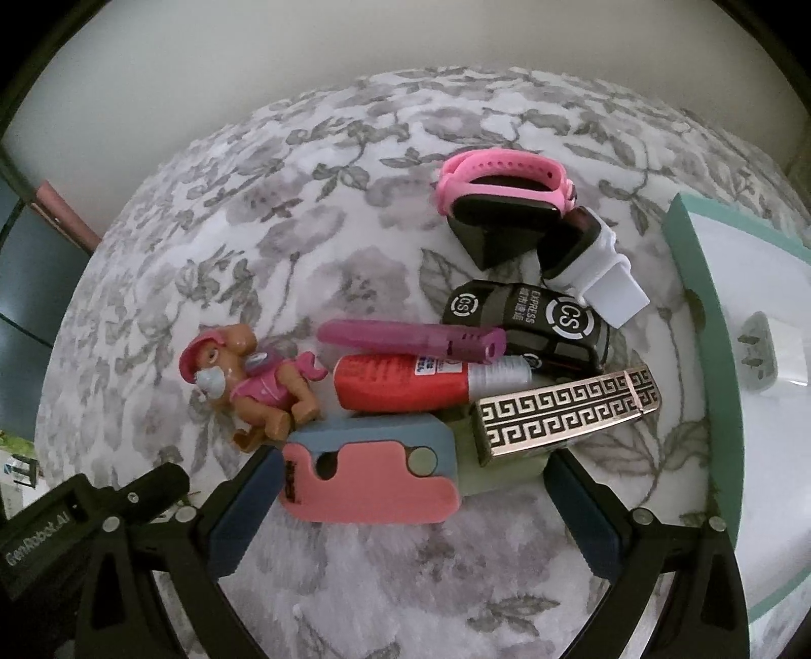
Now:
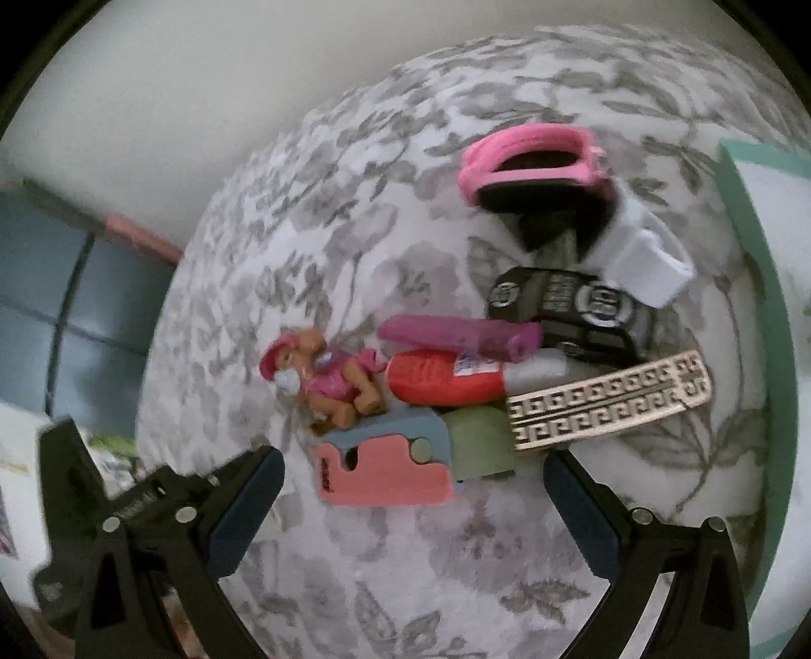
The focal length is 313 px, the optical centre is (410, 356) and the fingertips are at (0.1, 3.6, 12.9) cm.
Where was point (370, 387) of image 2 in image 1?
[309, 394]
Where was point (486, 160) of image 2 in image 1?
[465, 173]
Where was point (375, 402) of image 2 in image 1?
[315, 411]
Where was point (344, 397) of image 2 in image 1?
[279, 404]
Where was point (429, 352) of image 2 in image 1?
[381, 355]
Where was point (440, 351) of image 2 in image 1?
[396, 354]
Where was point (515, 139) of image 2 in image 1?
[491, 159]
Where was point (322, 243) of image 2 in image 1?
[256, 239]
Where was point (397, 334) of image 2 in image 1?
[344, 336]
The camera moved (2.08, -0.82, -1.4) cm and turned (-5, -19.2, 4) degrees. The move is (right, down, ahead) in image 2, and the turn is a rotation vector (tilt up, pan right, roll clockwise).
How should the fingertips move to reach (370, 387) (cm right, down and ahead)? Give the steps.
Same point in image 1: (309, 394)
Lens distortion: small
Without the rotation = (309, 394) rotated by (5, 19.2, -4) degrees = (419, 368)
Shift in x = 419 − 370 = 49 px
Pixels from centre = 419 − 410 = 9 px
Depth = (focal length × move right − pixels from centre × move ahead) / shift = (313 × 2.08 − 9 × (-1.4)) / 49 = (651.04 − (-12.6)) / 49 = 663.64 / 49 = 13.5 cm
Right of the camera = (x − centre x) × depth / focal length = (370 − 410) × 13.5 / 313 = -1.7 cm
Down from the camera = (y − centre y) × depth / focal length = (387 − 356) × 13.5 / 313 = 1.3 cm
From the fingertips = (right, down, depth) − fingertips = (-1.7, 1.3, 13.5) − (0.1, 3.6, 12.9) = (-1.8, -2.3, 0.6) cm
If I closed now, would that point be between the fingertips? no
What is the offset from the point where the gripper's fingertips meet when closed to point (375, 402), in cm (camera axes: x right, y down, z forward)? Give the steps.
Same point in image 1: (315, 411)
Lens distortion: small
Without the rotation = (315, 411) rotated by (5, 19.2, -4) degrees = (426, 384)
Shift in x = 426 − 375 = 51 px
Pixels from centre = 426 − 410 = 16 px
Depth = (focal length × move right − pixels from centre × move ahead) / shift = (313 × 2.08 − 16 × (-1.4)) / 51 = (651.04 − (-22.4)) / 51 = 673.44 / 51 = 13.2 cm
Right of the camera = (x − centre x) × depth / focal length = (375 − 410) × 13.2 / 313 = -1.5 cm
Down from the camera = (y − centre y) × depth / focal length = (402 − 356) × 13.2 / 313 = 1.9 cm
From the fingertips = (right, down, depth) − fingertips = (-1.5, 1.9, 13.2) − (0.1, 3.6, 12.9) = (-1.6, -1.7, 0.3) cm
If I closed now, would that point be between the fingertips? maybe
